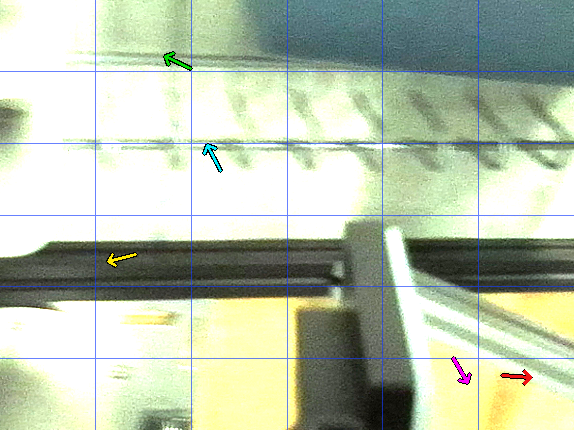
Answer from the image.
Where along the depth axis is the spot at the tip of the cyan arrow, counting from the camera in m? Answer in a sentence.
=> The estimated depth of the spot at the tip of the cyan arrow from the camera is 0.430 m.
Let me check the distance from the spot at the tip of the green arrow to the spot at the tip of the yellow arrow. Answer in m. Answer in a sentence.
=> From the spot at the tip of the green arrow to the spot at the tip of the yellow arrow it is 0.102 m.
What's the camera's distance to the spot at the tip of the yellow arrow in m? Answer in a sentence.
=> The depth of the spot at the tip of the yellow arrow is 0.461 m.
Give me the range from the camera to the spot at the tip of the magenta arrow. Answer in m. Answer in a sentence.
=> Along the camera's viewing axis, the spot at the tip of the magenta arrow is 0.536 m out.
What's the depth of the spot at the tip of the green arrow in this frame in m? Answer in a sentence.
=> The spot at the tip of the green arrow lies at roughly 0.417 m from the camera.
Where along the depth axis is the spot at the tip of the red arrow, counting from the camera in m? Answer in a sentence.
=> The distance from the camera to the spot at the tip of the red arrow is 0.451 m.
